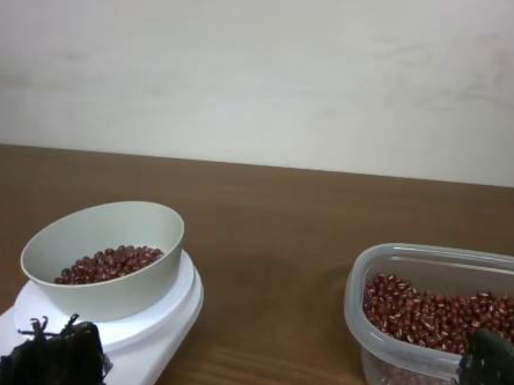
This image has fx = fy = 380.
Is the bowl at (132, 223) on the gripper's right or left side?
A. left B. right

A

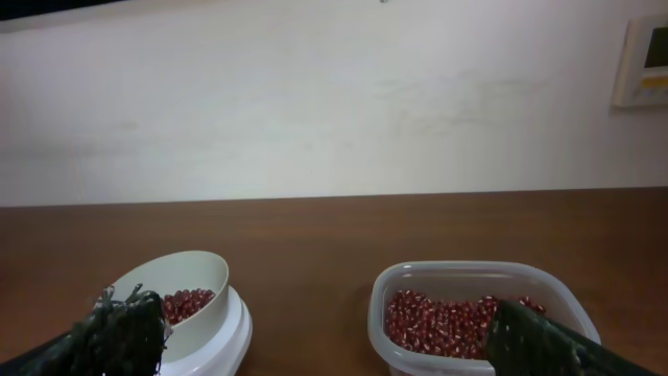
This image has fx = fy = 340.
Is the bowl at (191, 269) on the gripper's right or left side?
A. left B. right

A

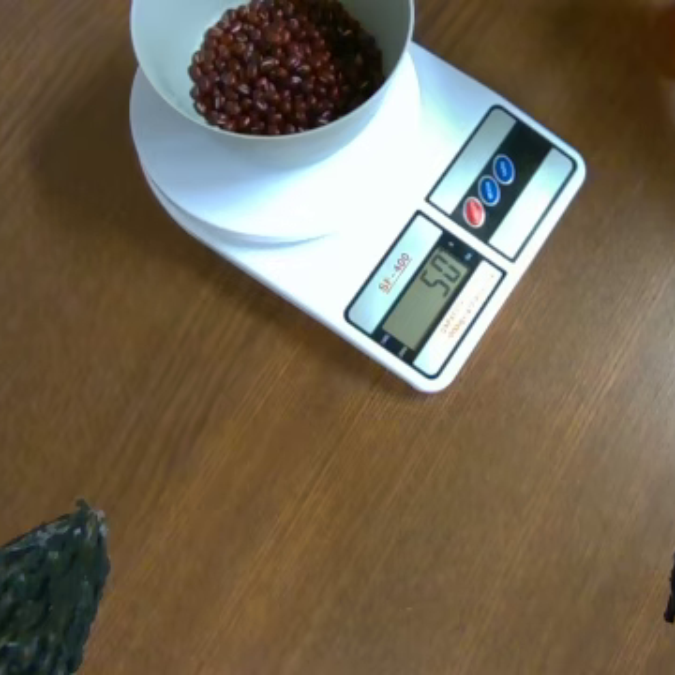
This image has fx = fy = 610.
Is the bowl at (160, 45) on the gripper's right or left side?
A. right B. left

B

